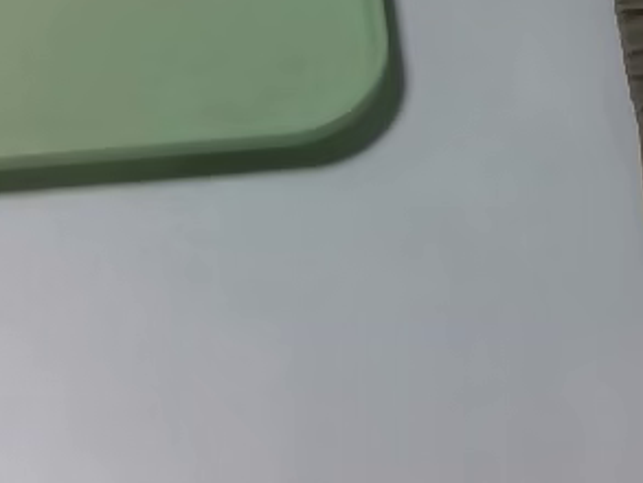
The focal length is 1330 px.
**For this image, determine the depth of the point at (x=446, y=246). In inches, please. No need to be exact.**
16

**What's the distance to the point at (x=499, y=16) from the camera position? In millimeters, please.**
445

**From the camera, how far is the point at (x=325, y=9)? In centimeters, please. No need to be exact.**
44

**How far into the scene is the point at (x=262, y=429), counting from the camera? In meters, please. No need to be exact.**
0.38

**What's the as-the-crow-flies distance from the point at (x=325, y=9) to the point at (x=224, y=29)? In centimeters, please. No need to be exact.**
3

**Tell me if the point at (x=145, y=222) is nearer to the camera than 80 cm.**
yes

